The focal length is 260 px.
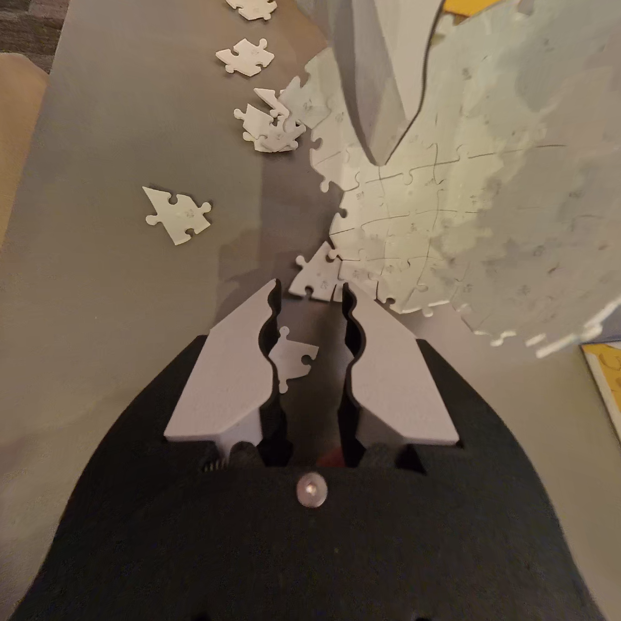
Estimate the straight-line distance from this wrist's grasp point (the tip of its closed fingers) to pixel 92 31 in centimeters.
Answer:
23.5

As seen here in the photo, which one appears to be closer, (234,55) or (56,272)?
(56,272)

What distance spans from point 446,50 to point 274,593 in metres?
0.164

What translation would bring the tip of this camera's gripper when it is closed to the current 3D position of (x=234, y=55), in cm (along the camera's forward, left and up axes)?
(3.4, 5.5, 16.8)

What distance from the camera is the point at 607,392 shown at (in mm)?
157

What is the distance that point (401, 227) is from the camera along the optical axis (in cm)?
14.5

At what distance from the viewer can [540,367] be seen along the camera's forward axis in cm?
16.2

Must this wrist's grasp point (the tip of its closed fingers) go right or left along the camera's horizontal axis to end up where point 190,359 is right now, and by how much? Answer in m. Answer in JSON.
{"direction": "left", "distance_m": 0.039}

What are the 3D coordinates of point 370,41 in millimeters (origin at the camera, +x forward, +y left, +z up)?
(62, -14, 64)

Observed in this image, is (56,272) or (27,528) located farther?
(56,272)

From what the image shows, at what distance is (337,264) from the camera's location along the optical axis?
0.528ft

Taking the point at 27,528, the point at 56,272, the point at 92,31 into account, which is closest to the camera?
the point at 27,528

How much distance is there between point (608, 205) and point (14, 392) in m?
0.251

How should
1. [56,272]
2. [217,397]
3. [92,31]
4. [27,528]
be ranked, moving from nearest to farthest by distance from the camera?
[217,397]
[27,528]
[56,272]
[92,31]

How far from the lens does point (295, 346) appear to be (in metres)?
0.146

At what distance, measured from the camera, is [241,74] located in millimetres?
187

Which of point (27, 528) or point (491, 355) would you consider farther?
point (491, 355)

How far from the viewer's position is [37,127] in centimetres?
15.9

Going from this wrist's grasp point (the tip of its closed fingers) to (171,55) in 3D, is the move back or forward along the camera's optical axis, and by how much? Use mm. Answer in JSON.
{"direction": "forward", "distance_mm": 31}

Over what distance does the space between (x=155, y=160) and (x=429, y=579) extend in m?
0.216

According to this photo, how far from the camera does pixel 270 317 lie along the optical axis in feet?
0.340

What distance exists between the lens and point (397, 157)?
0.420 ft

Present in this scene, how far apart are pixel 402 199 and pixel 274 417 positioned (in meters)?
0.125

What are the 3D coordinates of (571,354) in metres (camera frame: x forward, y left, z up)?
(0.166, -0.167, -0.028)

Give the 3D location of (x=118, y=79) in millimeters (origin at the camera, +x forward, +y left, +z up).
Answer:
(174, 128, 154)

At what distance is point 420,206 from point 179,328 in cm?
14.4

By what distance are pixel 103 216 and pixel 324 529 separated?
18.7 cm
